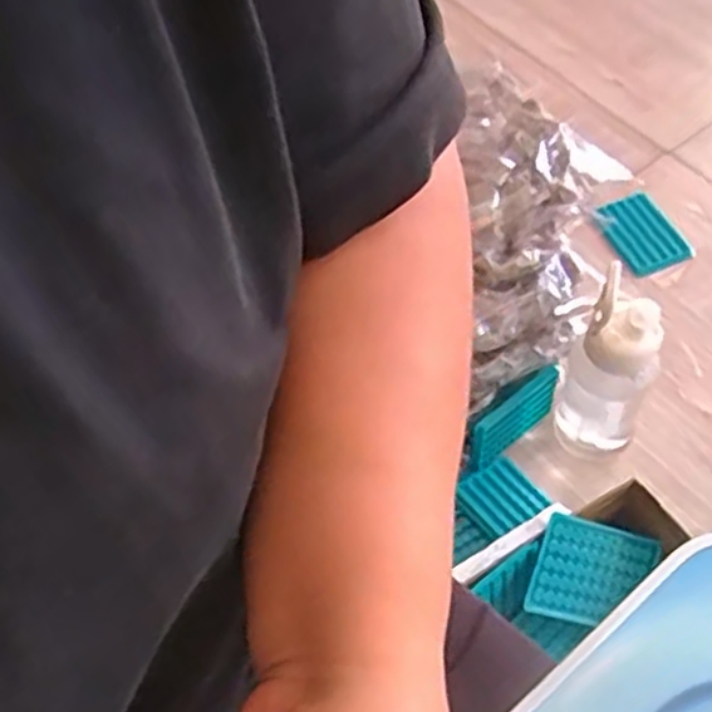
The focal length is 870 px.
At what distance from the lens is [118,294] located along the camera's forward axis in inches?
8.09

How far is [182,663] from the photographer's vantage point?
0.911 ft

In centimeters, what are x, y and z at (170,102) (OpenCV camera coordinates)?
(-4.1, -5.4, 21.4)

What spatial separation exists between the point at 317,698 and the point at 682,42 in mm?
1488

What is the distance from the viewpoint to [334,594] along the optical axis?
23.5 cm

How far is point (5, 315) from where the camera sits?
18.7 centimetres

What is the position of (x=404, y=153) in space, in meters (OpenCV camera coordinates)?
(0.017, -0.063, 0.302)

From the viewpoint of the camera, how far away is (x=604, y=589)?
0.773 metres

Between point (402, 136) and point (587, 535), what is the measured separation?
56.9 cm

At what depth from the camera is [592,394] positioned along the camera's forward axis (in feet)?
2.937

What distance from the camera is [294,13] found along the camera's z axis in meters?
0.244

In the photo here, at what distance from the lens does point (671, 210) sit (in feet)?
3.981

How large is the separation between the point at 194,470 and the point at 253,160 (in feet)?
0.266

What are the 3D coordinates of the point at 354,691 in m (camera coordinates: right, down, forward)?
(-0.001, 0.087, 0.214)

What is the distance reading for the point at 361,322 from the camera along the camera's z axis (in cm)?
28.6
